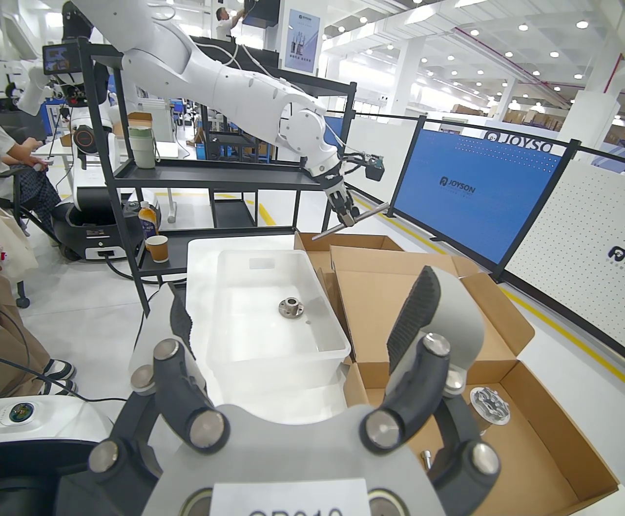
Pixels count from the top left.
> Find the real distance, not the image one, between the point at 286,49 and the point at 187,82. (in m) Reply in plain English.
4.36 m
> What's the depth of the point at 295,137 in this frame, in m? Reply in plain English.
It's roughly 0.48 m from the lens.
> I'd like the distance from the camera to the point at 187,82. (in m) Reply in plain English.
It's roughly 0.40 m from the lens.
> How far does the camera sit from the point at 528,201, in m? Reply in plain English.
Close to 1.64 m.
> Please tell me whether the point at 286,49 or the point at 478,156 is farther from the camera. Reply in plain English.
Farther: the point at 286,49
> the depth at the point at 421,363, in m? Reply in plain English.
I'd estimate 0.07 m.
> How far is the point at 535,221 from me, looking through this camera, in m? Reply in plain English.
Roughly 1.64 m.
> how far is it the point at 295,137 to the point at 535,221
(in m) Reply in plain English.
About 2.10 m apart.
